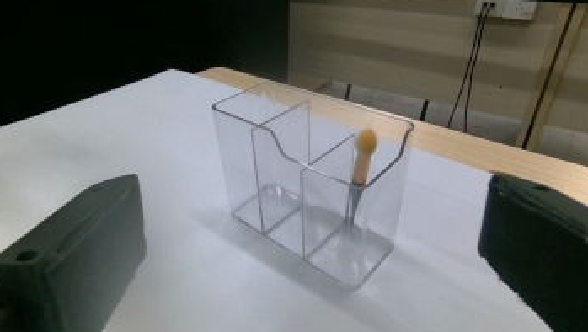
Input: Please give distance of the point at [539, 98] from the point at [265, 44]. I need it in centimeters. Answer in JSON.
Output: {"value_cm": 100.0}
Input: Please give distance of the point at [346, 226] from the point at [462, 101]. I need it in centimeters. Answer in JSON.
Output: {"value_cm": 141.5}
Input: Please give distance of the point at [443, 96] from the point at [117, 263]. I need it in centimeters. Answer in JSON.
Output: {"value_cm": 158.4}
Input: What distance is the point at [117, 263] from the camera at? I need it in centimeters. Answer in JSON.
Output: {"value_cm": 6.8}
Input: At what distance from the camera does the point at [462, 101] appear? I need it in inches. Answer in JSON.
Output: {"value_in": 57.2}
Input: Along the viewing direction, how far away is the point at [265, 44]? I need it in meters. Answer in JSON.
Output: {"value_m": 1.429}
